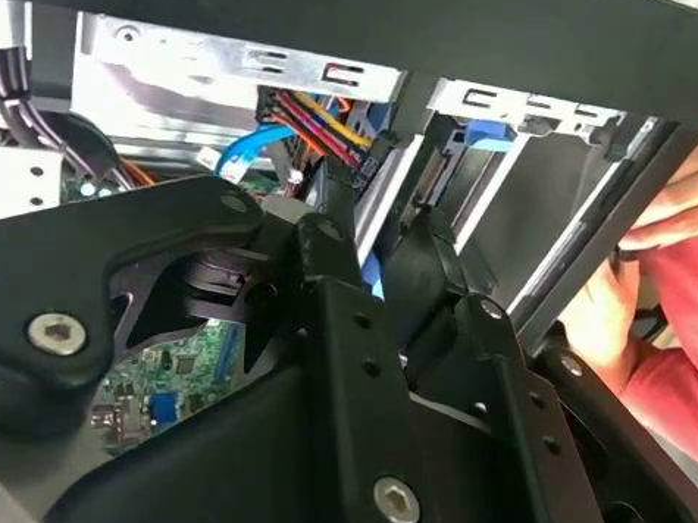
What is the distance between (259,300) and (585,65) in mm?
127

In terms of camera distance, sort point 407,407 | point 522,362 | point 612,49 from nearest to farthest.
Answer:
point 407,407 → point 522,362 → point 612,49

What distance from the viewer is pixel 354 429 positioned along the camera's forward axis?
7.2cm

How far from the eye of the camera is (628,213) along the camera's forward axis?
0.791 feet

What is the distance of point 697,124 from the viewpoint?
215 millimetres

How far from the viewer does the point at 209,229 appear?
104mm

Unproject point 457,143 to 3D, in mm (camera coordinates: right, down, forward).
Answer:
(40, -43, 212)

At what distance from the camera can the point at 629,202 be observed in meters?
0.236

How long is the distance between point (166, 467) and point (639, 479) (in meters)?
0.079

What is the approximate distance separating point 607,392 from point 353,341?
0.061 meters

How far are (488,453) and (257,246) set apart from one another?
0.192ft

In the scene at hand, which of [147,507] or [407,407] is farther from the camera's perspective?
[407,407]

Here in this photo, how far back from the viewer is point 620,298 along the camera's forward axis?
0.563 metres

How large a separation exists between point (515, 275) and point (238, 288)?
0.215 m

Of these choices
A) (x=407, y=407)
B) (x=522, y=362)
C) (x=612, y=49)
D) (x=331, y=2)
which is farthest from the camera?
(x=612, y=49)

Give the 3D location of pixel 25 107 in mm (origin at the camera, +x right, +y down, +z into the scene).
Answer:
(-95, -45, 167)

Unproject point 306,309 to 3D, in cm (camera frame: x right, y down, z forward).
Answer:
(-0.7, 0.8, 10.0)

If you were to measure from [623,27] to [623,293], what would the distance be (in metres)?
0.442

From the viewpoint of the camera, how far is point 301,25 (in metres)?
0.138

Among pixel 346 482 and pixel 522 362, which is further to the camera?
pixel 522 362

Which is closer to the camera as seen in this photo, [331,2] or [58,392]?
[58,392]

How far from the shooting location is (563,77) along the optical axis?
0.178 m

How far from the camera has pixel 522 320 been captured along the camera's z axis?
11.03 inches
